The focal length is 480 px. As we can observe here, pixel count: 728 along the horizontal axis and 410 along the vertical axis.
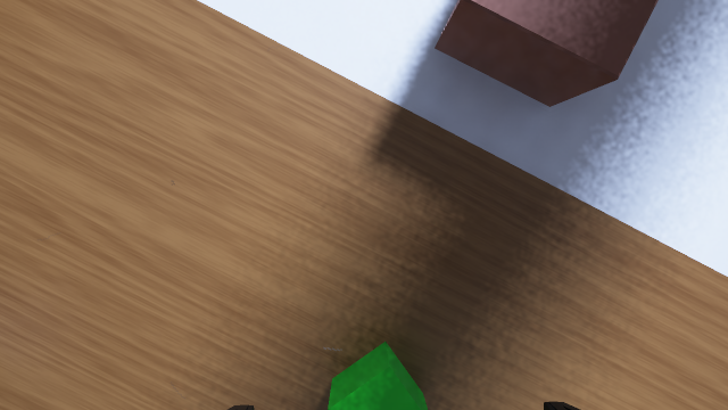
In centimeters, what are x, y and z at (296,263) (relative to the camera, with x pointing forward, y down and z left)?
(19.2, 2.4, 2.7)

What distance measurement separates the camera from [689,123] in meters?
0.19

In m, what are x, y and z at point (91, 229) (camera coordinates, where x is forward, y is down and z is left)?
(0.191, 0.010, 0.109)

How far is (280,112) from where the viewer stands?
189 millimetres

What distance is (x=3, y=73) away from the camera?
188mm

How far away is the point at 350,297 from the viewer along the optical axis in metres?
0.19

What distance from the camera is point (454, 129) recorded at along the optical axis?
19.1cm

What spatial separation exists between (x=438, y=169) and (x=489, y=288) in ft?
0.17

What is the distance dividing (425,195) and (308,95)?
6.1 cm

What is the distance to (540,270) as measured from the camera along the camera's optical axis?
0.19m

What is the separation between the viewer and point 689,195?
193 millimetres

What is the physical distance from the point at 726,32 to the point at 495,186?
0.11 metres

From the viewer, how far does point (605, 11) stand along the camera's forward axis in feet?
0.45

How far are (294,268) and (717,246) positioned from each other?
0.566ft

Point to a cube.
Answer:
[375,385]
